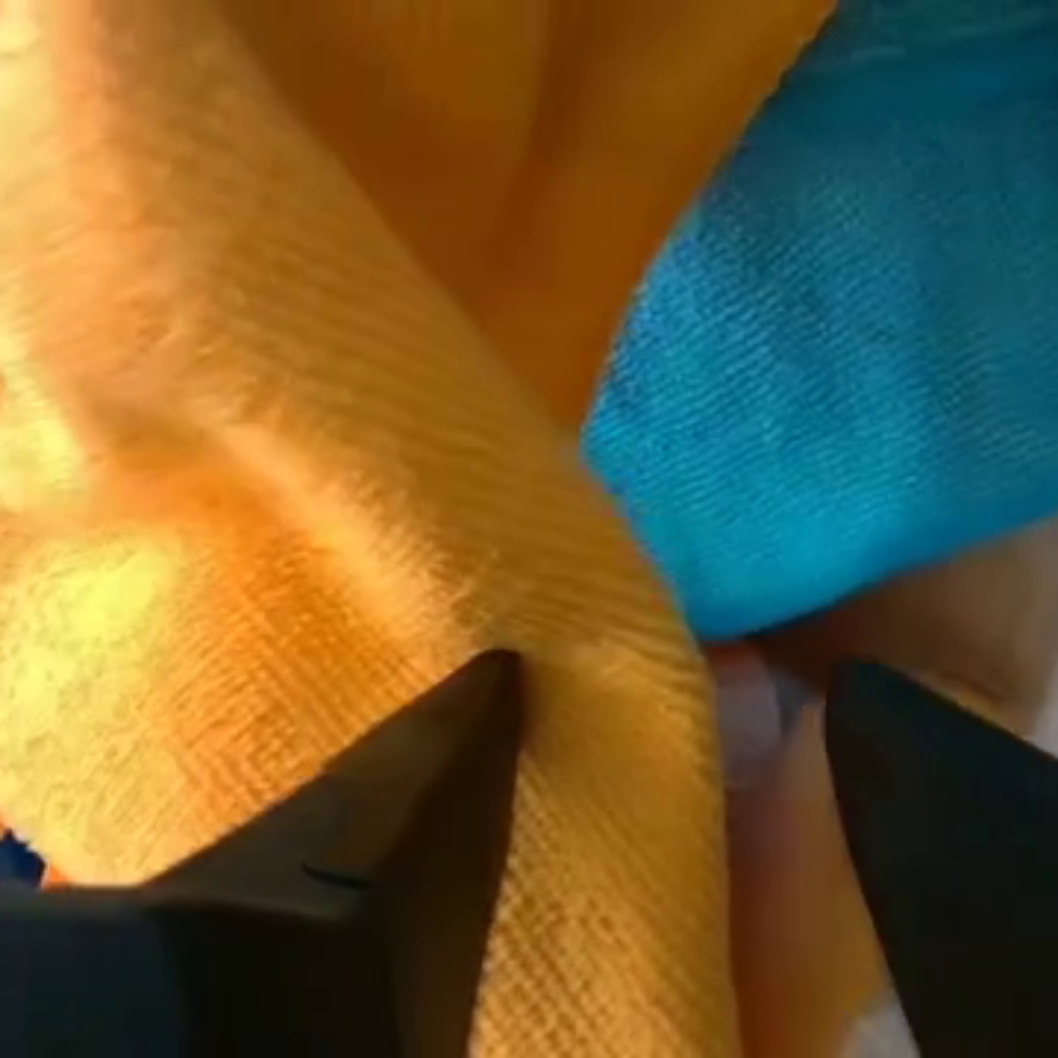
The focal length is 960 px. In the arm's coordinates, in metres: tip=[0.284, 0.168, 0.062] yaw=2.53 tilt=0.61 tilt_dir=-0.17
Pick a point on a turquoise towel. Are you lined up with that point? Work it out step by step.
Turquoise towel: at (977, 324)
Spot straight below the gripper: (685, 702)
Gap right in the image ≈ 0.012 m
Gap up in the image ≈ 0.028 m
Image right, in the arm's axes = (cos(yaw), sin(yaw)) = (cos(2.53), sin(2.53)) = (-0.819, 0.574)
Image up, in the arm's axes = (-sin(yaw), cos(yaw)) = (-0.574, -0.819)
Move = gap right × image right + gap up × image up = 0.012 × (-0.819, 0.574) + 0.028 × (-0.574, -0.819) = (-0.026, -0.016) m
Target = tip + move = (0.284, 0.168) + (-0.026, -0.016) = (0.258, 0.152) m
Length of the move = √((-0.026)² + (-0.016)²) = 0.031 m
Lined up (within 0.02 m)? 0.031 ≥ 0.02, so no
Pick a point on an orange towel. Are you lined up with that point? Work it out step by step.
Orange towel: at (239, 530)
Spot straight below the gripper: (685, 702)
Gap right in the image ≈ -0.050 m
Gap up in the image ≈ 0.016 m
Image right, in the arm's axes = (cos(yaw), sin(yaw)) = (cos(2.53), sin(2.53)) = (-0.819, 0.574)
Image up, in the arm's axes = (-sin(yaw), cos(yaw)) = (-0.574, -0.819)
Move = gap right × image right + gap up × image up = -0.050 × (-0.819, 0.574) + 0.016 × (-0.574, -0.819) = (0.032, -0.042) m
Target = tip + move = (0.284, 0.168) + (0.032, -0.042) = (0.316, 0.126) m
Length of the move = √(0.032² + (-0.042)²) = 0.053 m
Lined up (within 0.02 m)? 0.053 ≥ 0.02, so no
